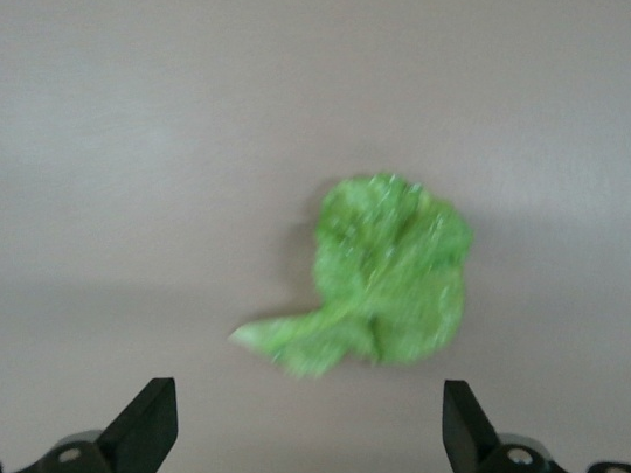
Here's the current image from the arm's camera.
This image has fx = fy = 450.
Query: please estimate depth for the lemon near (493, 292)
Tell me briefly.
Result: I don't see the lemon anywhere in the frame.
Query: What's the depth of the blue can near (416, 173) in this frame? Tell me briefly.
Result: This image doesn't seem to have a blue can in it.
